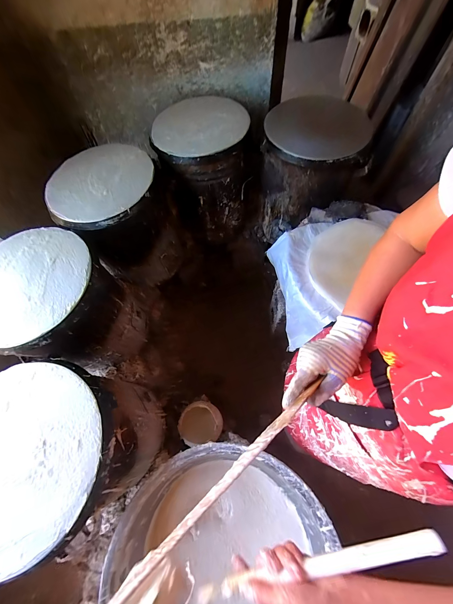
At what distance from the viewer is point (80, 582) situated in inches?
40.38

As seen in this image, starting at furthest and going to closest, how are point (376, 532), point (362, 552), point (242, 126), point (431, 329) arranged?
point (376, 532)
point (242, 126)
point (362, 552)
point (431, 329)

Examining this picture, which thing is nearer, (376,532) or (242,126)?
(242,126)

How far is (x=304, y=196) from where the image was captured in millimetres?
981

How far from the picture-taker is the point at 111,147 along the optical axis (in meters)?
0.843

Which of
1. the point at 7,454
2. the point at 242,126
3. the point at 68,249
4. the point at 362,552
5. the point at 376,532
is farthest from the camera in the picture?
the point at 376,532

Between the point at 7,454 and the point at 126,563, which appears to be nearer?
the point at 7,454

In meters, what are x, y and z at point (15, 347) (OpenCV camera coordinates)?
(-0.538, 0.116, 0.602)

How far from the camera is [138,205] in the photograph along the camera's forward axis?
0.778 metres

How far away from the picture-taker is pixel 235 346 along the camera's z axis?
160.3cm

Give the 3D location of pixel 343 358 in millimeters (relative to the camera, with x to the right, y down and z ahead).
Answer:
(175, 84, 354)

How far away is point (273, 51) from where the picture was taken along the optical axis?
3.312 feet

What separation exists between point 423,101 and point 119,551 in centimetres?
241.3

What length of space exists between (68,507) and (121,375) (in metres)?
0.534

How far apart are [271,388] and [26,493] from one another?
1.063 metres

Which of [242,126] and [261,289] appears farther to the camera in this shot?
[261,289]

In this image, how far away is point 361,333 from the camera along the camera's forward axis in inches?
14.43

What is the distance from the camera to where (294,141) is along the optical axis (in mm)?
995

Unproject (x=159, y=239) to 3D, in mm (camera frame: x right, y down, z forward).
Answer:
(-275, -256, 972)

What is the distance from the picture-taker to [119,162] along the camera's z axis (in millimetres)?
811

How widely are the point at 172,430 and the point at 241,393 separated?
0.395 meters

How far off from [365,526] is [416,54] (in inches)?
101.27

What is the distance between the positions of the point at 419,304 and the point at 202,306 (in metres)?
1.382
